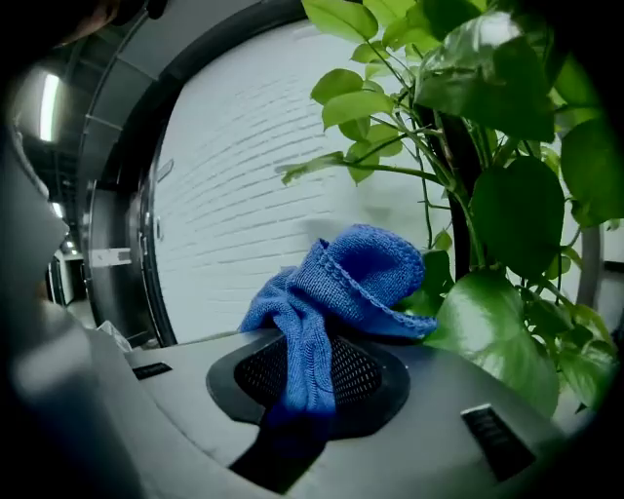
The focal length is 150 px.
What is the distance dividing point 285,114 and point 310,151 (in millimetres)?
279

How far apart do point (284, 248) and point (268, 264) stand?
0.104 m

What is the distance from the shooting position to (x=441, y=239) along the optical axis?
1.266ft

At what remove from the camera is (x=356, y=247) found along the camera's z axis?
0.081 m

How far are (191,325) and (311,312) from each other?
121.5cm

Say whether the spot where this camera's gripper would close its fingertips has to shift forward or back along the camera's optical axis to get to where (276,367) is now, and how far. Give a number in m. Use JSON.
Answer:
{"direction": "back", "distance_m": 0.032}

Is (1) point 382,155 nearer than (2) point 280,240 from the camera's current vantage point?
Yes

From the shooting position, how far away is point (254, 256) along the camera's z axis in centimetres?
63.2

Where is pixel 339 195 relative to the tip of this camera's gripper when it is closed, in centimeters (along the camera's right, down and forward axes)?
(11.2, -25.5, 41.9)

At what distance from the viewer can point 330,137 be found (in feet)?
1.709

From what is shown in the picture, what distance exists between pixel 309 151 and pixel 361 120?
1.036 ft

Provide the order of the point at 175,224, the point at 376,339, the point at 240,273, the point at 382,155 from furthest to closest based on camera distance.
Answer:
the point at 175,224, the point at 240,273, the point at 382,155, the point at 376,339

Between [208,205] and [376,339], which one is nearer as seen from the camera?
[376,339]

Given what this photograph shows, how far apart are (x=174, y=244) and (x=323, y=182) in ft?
3.424

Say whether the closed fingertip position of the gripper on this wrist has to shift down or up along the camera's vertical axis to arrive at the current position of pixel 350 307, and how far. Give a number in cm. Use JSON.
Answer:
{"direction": "up", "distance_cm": 2.3}

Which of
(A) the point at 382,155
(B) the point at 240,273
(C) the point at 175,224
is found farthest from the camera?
(C) the point at 175,224

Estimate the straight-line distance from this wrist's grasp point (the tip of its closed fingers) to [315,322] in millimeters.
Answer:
30

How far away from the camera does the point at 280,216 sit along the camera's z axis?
23.18 inches

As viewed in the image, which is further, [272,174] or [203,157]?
[203,157]

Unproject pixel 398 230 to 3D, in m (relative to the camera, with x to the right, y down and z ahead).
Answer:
(0.305, -0.068, 0.477)

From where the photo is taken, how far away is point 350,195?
515 mm

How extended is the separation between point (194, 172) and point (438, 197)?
1269 mm

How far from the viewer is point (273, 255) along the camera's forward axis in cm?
60.7

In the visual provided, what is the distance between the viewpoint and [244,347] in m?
0.061

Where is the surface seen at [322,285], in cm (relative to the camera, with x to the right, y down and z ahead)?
(0.6, 1.9, 7.8)

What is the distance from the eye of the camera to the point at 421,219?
1.488ft

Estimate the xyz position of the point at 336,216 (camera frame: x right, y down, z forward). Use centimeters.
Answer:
(9.3, -12.1, 53.2)
